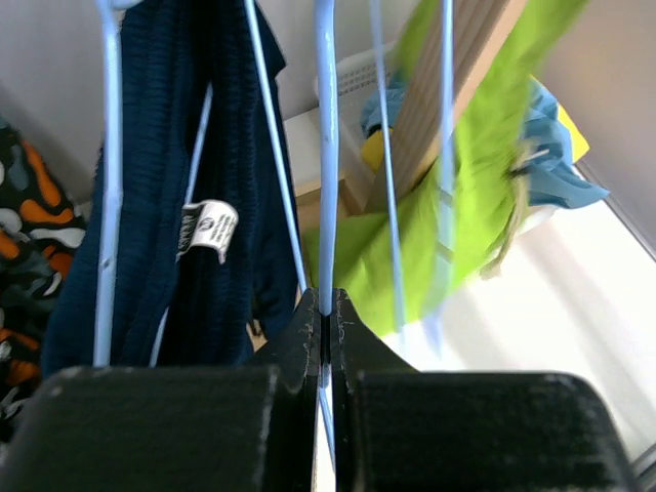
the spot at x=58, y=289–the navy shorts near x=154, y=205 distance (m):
0.191
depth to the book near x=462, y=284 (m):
not found
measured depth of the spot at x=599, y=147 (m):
0.713
